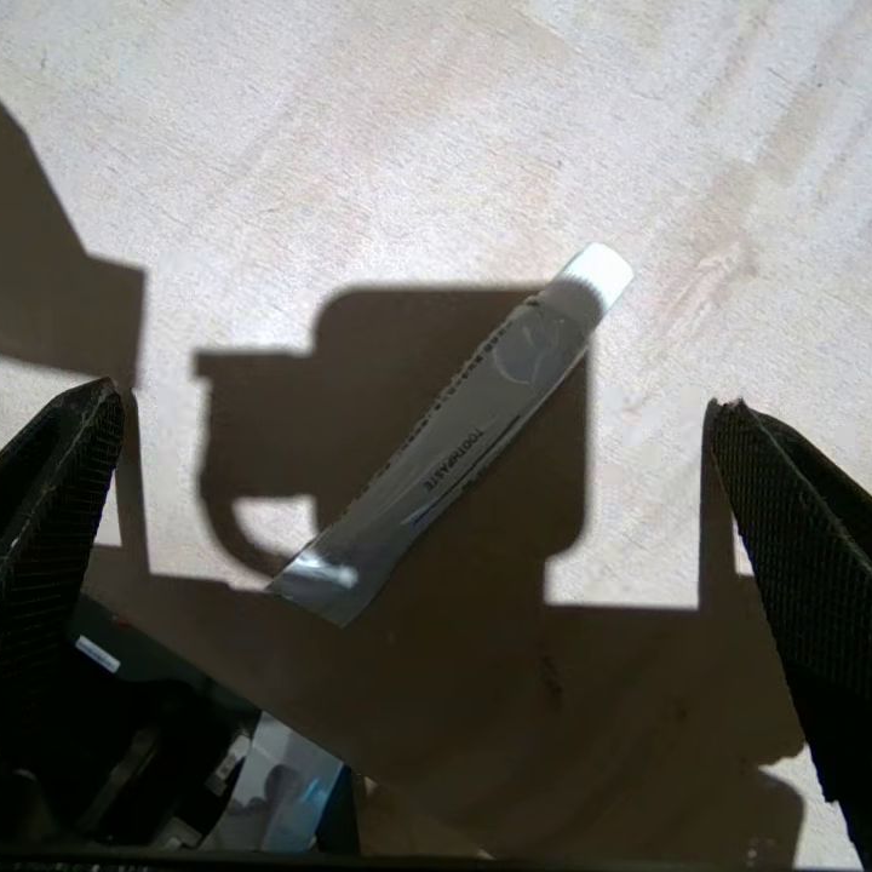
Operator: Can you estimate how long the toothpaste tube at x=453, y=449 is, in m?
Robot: Estimated 0.077 m.
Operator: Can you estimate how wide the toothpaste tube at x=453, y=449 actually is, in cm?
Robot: About 1.3 cm across.
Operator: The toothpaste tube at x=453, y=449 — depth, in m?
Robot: I'd say 0.118 m.
